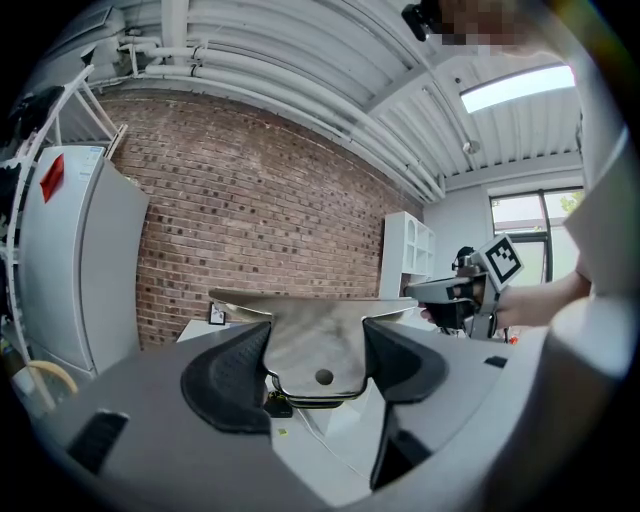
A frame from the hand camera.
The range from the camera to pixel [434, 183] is 176.3cm.
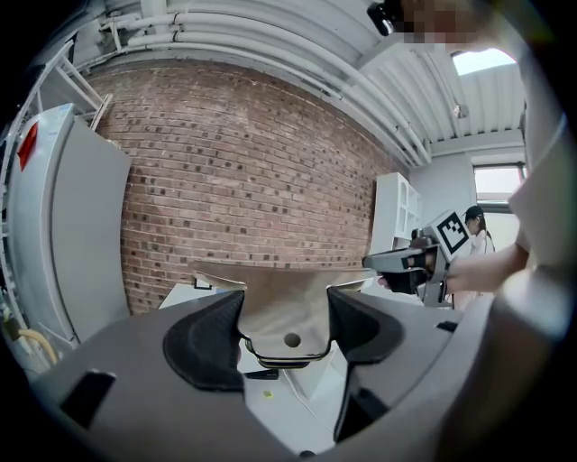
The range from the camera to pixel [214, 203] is 77.3cm.
